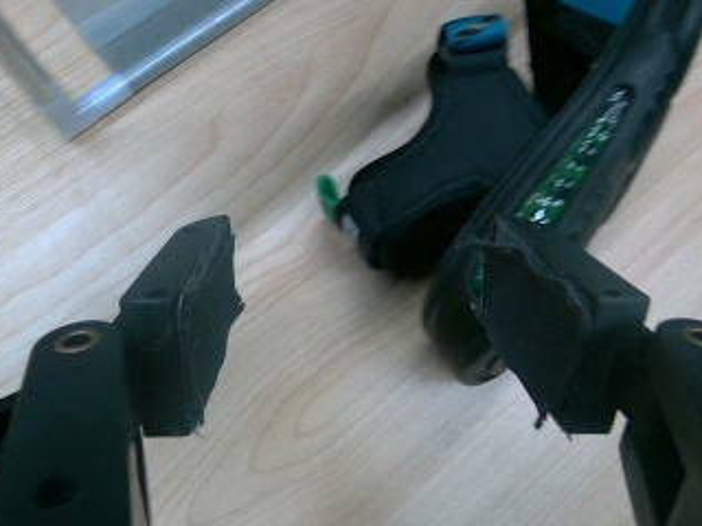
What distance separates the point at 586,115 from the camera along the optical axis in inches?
5.91

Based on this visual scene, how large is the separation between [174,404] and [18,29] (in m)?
0.22

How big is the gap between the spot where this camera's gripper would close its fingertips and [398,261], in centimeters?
7.1

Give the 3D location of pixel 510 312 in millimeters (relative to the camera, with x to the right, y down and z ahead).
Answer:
(33, 10, 100)

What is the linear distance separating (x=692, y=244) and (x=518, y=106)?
12.1 centimetres

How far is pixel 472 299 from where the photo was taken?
0.14m

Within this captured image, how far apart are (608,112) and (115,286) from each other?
0.19m

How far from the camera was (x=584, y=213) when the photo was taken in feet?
0.50

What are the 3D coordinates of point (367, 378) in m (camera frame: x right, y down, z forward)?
(0.006, 0.047, 0.194)

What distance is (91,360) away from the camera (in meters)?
0.07

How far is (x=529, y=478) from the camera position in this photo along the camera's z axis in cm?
19.2

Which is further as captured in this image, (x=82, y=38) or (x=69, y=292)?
(x=82, y=38)

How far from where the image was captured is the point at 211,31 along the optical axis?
0.708ft

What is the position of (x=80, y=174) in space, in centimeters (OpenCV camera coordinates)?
(-11.7, -3.8, 19.8)

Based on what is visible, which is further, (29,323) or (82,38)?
(82,38)

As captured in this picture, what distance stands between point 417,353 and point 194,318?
133mm

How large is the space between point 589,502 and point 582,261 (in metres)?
0.15

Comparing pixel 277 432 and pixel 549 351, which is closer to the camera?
pixel 549 351

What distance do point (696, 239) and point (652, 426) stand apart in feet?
0.63

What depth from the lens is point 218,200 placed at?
20.2 centimetres

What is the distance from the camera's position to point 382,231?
0.527 ft

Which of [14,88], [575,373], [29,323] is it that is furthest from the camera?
[14,88]

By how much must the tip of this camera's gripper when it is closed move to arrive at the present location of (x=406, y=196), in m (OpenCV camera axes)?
(0.019, -0.018, 0.051)

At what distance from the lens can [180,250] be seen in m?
0.09

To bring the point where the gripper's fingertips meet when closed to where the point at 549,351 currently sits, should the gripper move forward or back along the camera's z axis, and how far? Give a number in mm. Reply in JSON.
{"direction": "back", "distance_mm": 21}

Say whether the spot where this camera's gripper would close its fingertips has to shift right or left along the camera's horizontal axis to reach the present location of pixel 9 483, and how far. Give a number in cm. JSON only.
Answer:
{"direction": "left", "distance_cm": 3.5}

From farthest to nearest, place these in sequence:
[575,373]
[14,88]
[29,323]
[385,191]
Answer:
1. [14,88]
2. [29,323]
3. [385,191]
4. [575,373]
